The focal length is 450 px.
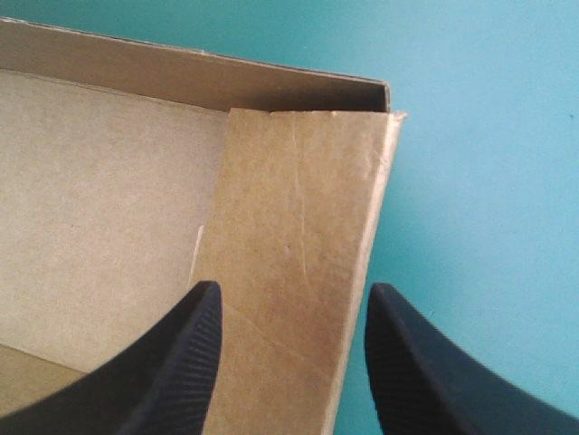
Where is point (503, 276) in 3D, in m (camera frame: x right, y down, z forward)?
(0.112, 0.042, 0.235)

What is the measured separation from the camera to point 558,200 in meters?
0.23

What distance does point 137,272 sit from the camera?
27.4 centimetres

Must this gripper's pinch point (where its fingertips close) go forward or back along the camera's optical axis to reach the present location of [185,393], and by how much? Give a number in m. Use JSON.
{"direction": "back", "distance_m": 0.035}

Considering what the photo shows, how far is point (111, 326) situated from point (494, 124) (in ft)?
0.82

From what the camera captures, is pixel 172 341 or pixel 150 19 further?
pixel 150 19

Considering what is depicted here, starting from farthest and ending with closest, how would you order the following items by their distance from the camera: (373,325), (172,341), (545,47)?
(545,47) > (373,325) > (172,341)

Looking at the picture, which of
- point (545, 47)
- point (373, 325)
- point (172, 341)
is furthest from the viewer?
point (545, 47)

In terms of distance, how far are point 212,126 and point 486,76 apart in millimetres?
155

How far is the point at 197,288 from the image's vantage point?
0.366 feet

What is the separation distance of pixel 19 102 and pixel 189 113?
0.12 metres

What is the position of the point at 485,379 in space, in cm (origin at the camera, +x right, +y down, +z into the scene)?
(3.3, 3.1, 7.6)

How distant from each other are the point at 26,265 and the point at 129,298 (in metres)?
0.07

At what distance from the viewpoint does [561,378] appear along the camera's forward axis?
8.95 inches

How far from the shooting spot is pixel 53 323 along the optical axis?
284mm

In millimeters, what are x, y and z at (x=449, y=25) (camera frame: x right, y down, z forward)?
(87, -92, 244)

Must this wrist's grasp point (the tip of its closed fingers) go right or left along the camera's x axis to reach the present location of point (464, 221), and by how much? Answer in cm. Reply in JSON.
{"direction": "right", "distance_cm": 9.2}

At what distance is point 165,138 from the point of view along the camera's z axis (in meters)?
0.27

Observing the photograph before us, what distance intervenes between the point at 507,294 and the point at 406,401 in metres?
0.17

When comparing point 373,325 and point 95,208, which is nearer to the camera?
point 373,325

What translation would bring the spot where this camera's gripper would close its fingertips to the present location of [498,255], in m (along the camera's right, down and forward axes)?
(0.109, -0.002, 0.113)

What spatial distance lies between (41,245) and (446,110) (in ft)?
0.85

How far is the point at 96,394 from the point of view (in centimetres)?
6.9

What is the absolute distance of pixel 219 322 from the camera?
0.12m

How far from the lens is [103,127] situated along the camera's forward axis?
0.924 feet

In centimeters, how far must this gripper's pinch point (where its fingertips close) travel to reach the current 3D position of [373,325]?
2.3
